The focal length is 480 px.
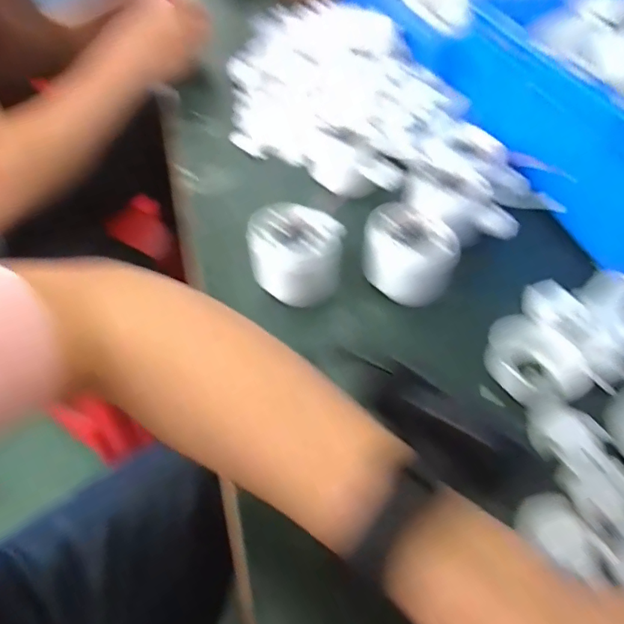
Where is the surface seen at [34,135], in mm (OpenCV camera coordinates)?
(-286, -182, 490)

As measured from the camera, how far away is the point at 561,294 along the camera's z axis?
1.259ft

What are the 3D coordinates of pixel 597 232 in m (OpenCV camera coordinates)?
(0.245, -0.068, 0.409)

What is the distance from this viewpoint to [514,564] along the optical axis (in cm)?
15.5

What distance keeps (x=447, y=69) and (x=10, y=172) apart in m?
0.501

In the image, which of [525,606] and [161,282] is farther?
[161,282]

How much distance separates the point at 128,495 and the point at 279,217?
329mm

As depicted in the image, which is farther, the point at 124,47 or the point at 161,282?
the point at 124,47

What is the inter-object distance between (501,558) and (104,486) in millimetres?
447

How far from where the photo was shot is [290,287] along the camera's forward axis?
361 mm

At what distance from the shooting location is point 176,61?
566 mm

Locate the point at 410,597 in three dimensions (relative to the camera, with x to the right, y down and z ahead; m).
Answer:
(0.032, 0.092, 0.154)

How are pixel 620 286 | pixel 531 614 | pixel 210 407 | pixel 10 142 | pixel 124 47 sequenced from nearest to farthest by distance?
pixel 531 614 < pixel 210 407 < pixel 620 286 < pixel 10 142 < pixel 124 47

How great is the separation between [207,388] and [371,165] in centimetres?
34.6

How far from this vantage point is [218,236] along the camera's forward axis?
0.464 metres

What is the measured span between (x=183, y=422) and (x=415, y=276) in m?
0.225

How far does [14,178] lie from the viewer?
50.2 cm

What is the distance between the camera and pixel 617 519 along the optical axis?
10.77 inches

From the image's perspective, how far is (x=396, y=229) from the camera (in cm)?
36.6

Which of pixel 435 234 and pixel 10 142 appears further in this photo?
pixel 10 142

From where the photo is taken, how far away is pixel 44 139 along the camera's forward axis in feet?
1.615

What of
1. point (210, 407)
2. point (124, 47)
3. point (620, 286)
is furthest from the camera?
point (124, 47)

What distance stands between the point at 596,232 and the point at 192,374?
0.376 metres
